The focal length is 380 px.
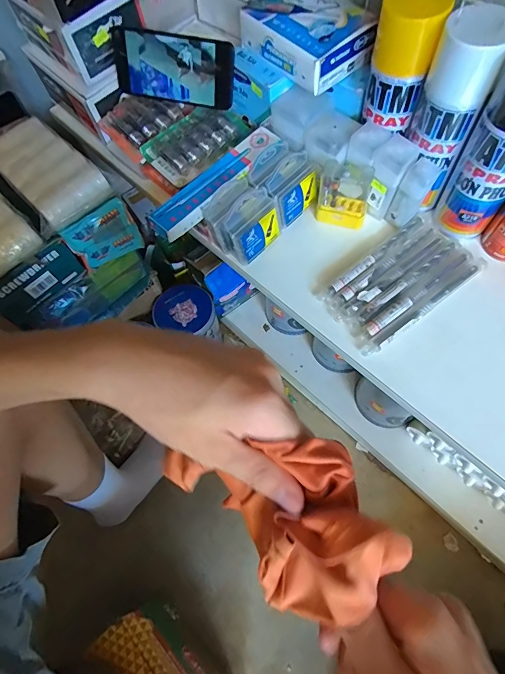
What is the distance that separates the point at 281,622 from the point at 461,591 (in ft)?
1.023

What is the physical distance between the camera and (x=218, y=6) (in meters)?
0.529

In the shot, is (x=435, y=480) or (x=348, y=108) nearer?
(x=348, y=108)

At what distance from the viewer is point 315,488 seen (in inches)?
7.92

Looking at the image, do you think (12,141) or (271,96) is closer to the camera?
(271,96)

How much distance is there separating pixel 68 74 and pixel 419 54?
0.450 metres

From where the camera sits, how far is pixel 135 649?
0.454m

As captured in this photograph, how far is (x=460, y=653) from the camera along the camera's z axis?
0.561 feet

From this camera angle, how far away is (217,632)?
0.631m

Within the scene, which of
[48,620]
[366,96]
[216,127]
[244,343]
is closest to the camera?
[366,96]

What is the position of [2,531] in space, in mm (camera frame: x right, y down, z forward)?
(-218, 169, 330)

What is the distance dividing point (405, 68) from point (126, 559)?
81.8cm

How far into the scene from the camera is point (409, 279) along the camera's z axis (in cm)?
45.3

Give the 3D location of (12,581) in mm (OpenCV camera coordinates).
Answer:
(-215, 218, 338)

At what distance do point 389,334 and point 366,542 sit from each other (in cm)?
28.5

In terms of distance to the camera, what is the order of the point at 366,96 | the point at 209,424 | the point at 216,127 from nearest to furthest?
the point at 209,424 → the point at 366,96 → the point at 216,127

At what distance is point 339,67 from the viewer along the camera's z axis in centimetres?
43.3

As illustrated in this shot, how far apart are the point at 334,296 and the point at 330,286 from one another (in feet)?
0.048

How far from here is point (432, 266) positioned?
18.15 inches

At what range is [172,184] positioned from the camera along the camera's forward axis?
527 mm

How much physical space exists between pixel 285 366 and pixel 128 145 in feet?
1.526

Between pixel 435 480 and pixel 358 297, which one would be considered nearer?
pixel 358 297

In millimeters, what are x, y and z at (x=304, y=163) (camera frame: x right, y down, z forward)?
(66, -220, 480)
